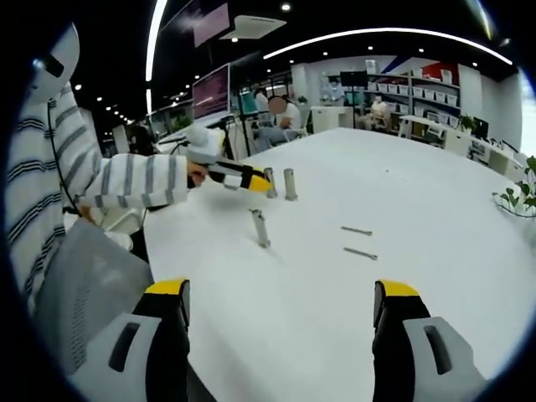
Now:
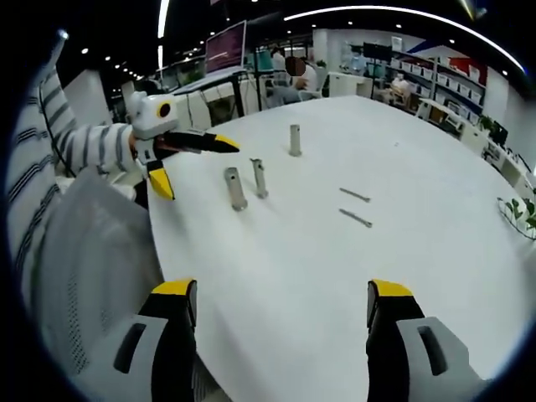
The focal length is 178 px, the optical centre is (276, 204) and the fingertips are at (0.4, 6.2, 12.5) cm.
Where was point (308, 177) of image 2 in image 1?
[307, 220]
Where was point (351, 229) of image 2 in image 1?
[356, 265]
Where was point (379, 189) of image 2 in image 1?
[379, 220]
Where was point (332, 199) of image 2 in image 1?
[335, 239]
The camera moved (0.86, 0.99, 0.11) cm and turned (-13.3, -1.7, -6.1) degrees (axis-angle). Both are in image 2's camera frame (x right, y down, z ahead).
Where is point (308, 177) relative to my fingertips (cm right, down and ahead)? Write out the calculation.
In image 1: (307, 220)
Lens distortion: small
Without the rotation = (307, 220) rotated by (13.3, 1.7, 6.1) degrees = (313, 182)
Disparity in x = 313 - 308 = 5 px, too small to triangulate
Depth ~ 30.6 cm
Right of the camera ~ 5.7 cm
Down from the camera ~ -4.8 cm
Offset = (right, down, depth) - fingertips = (5.7, -4.8, 30.6) - (0.4, 6.2, 12.5) = (5.3, -11.0, 18.1) cm
Between the fingers? no
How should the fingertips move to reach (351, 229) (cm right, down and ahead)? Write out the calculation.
In image 1: (356, 265)
Lens distortion: too large to triangulate
Depth ~ 22.1 cm
Right of the camera ~ 10.0 cm
Down from the camera ~ 3.3 cm
Offset = (right, down, depth) - fingertips = (10.0, 3.3, 22.1) - (0.4, 6.2, 12.5) = (9.6, -2.9, 9.6) cm
Between the fingers? no
